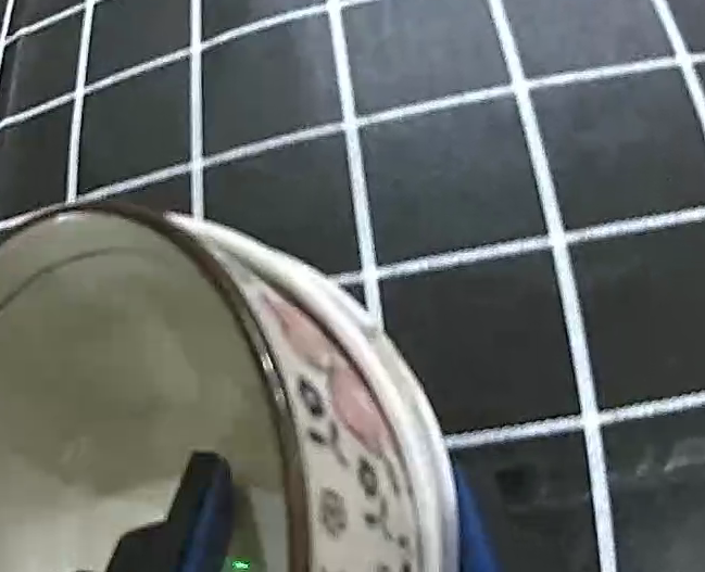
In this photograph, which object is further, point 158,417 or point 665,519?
point 665,519

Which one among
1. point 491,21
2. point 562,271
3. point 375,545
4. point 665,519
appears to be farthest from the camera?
point 491,21

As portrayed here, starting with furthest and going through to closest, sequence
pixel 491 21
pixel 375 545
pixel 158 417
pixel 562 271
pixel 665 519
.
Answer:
pixel 491 21, pixel 562 271, pixel 665 519, pixel 158 417, pixel 375 545

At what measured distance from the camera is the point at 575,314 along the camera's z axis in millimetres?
162

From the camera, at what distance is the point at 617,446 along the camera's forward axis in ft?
0.493

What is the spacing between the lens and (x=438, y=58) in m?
0.191

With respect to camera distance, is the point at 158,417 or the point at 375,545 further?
the point at 158,417

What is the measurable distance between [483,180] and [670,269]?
0.183ft

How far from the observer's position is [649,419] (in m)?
0.150

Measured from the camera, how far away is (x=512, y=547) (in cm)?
8.8

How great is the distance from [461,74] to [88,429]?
140 millimetres

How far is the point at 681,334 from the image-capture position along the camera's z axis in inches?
6.00

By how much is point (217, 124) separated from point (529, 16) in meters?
0.104

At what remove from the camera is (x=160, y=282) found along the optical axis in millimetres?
108

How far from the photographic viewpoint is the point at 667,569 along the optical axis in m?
0.138

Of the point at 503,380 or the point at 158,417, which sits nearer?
the point at 158,417

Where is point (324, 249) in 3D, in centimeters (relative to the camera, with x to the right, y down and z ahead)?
(-0.8, -1.0, 18.5)

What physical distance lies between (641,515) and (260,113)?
0.523ft

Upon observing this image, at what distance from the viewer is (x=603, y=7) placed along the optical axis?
7.11 inches

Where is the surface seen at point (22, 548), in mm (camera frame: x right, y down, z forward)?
(-67, 53, 116)

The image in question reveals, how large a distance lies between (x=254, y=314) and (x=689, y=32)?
167mm

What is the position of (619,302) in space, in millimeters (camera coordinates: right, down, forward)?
(68, 4, 159)
